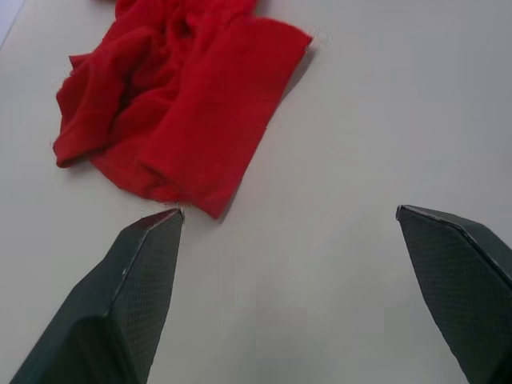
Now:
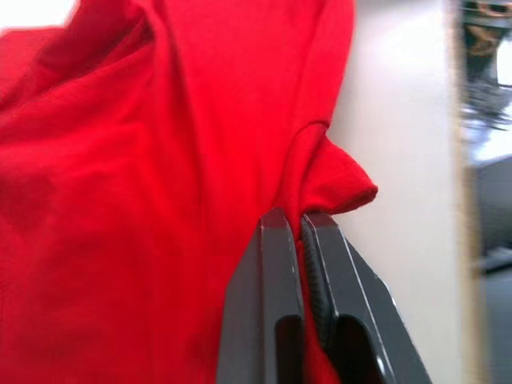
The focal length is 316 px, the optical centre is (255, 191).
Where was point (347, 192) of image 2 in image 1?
moved
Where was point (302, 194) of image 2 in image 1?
moved
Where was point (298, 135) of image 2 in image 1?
moved
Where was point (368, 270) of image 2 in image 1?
on the gripper
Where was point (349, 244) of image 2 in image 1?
on the gripper
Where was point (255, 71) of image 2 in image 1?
out of view
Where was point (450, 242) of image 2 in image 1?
out of view
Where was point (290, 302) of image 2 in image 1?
on the gripper
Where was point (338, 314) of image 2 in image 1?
on the gripper
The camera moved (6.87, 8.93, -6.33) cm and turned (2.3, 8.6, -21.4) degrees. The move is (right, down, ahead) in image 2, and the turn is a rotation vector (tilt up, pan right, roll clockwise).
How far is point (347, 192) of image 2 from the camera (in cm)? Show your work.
In image 1: it moved, so can't triangulate
Estimated depth ≈ 9.2 cm
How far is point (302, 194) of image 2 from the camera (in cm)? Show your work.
In image 1: it moved, so can't triangulate
Estimated depth ≈ 9.1 cm
